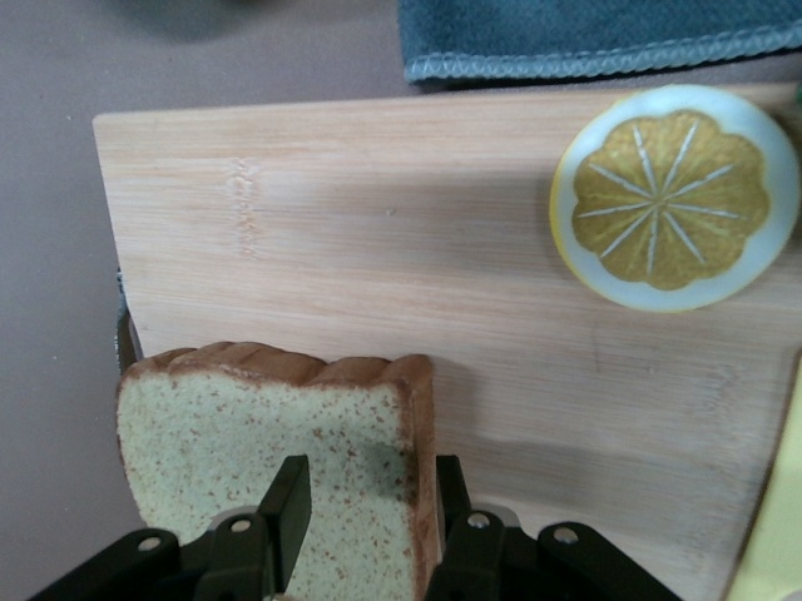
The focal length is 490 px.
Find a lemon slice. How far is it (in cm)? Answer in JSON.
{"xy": [674, 190], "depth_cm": 12.4}
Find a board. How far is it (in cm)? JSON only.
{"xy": [330, 231], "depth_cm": 16.7}
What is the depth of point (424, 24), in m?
0.139
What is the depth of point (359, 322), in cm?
17.4
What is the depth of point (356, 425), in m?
0.167
